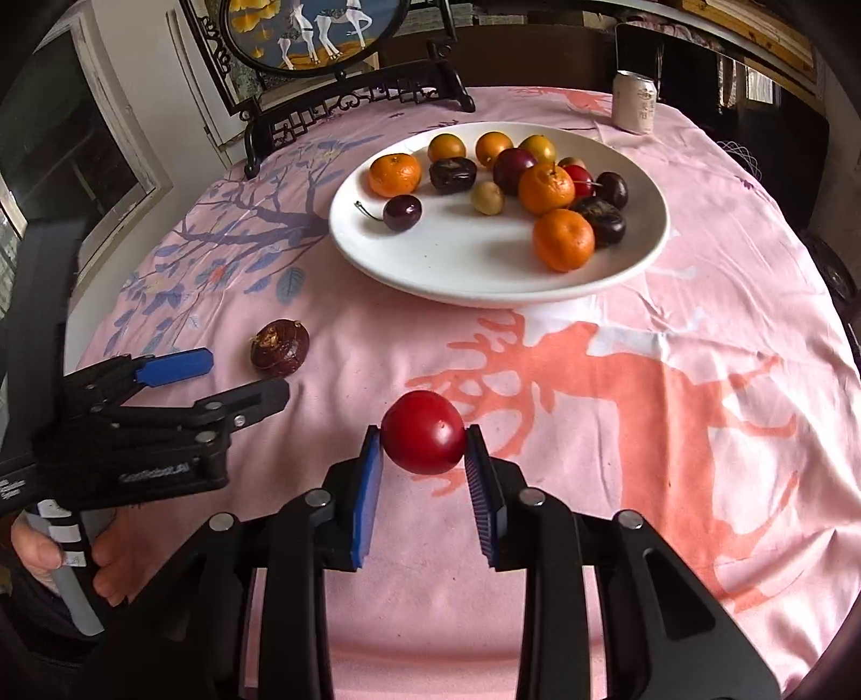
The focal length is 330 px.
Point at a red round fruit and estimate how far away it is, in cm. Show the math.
Pixel: (423, 439)
Opposite edges: (393, 403), (455, 466)
Size in pixels = √((455 - 393)² + (466 - 403)²) = 88 px
Real size ≈ 3.2 cm
Depth = focal length × real size / size in pixels = 330 × 3.2 / 88 = 12.0 cm
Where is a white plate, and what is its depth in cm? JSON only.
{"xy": [446, 268], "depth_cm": 20.6}
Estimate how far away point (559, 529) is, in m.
0.062
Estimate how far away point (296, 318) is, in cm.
21.8
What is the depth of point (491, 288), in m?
0.190
